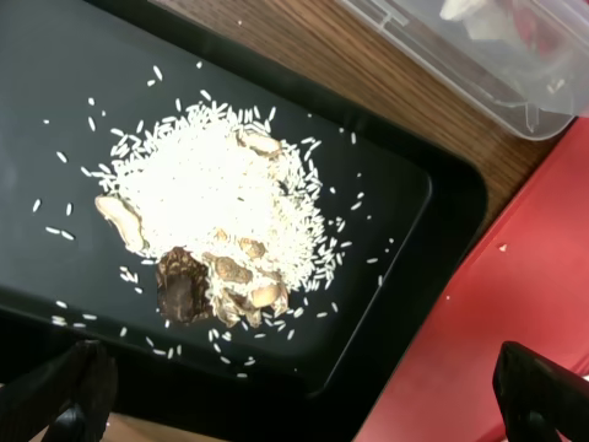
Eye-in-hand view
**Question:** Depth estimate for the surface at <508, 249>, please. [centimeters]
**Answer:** 24.5

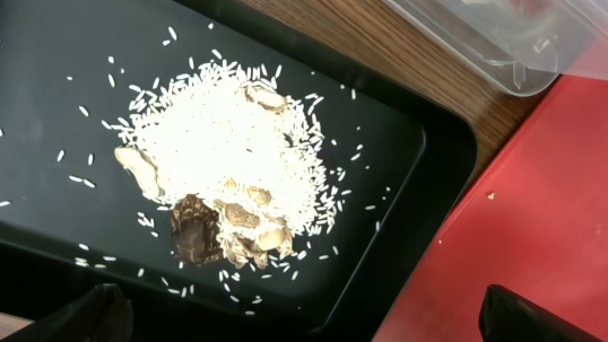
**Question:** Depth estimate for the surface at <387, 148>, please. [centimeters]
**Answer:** 22.6

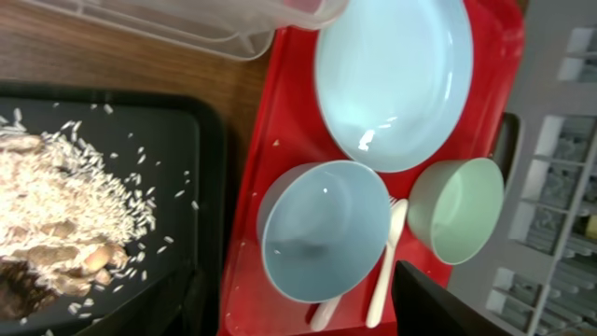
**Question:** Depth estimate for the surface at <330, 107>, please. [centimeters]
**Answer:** 26.2

